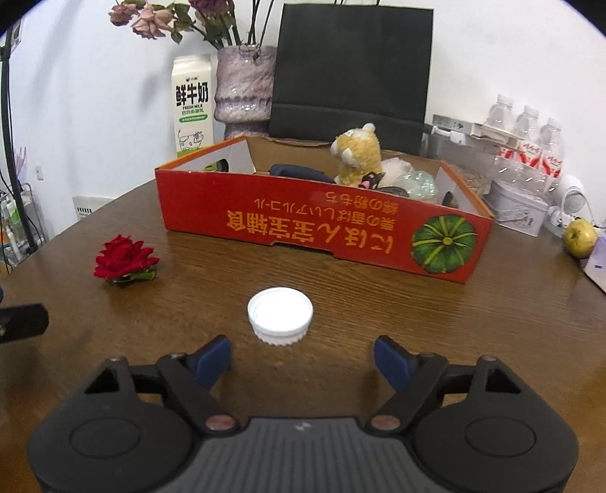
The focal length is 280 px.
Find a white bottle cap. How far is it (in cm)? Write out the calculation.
Position in the image: (280, 321)
Edges: (248, 316), (312, 316)
Span in the image = 312 - 248 = 64 px
True span ≈ 4.0 cm
Depth = focal length * true span / span in the image = 280 * 4.0 / 64 = 17.5 cm
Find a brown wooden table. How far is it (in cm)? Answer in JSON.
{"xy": [492, 341], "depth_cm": 17.9}
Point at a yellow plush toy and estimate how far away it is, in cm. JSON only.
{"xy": [356, 156], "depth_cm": 30.7}
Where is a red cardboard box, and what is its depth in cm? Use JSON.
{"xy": [322, 231], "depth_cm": 24.2}
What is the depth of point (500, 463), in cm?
3.5
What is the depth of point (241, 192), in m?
0.238
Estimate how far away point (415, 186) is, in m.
0.307
